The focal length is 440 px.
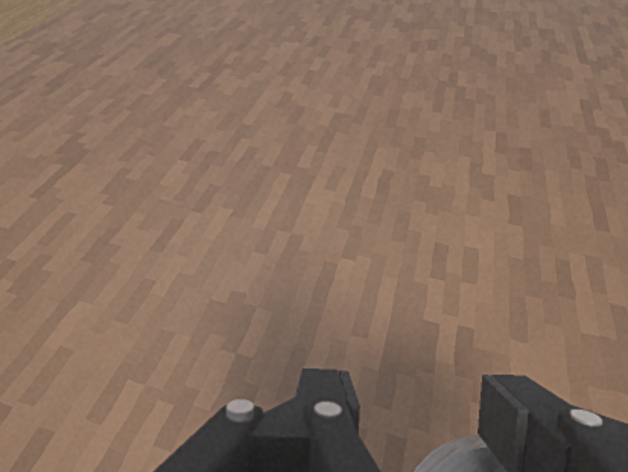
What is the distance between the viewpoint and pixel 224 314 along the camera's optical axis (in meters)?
0.283

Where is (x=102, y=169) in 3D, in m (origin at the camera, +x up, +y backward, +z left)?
(0.059, -0.377, 0.187)

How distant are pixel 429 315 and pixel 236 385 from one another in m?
0.129

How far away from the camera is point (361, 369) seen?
26.2 centimetres

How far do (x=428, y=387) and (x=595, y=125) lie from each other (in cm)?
34.4

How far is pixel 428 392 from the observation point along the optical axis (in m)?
0.254

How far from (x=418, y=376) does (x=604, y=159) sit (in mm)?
291

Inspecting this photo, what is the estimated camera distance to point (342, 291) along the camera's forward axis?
0.298m

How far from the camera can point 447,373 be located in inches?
10.31

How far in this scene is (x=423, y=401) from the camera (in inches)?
9.86

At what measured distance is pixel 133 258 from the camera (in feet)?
1.021

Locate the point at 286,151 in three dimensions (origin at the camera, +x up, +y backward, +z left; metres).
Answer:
(0.078, -0.402, 0.026)

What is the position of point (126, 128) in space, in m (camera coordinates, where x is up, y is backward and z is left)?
(0.106, -0.420, 0.184)

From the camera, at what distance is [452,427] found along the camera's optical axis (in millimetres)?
242

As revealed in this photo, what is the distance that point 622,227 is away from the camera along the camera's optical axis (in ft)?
1.142

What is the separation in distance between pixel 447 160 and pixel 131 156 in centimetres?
28.8

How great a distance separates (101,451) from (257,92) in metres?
0.369

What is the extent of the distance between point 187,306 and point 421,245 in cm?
17.3
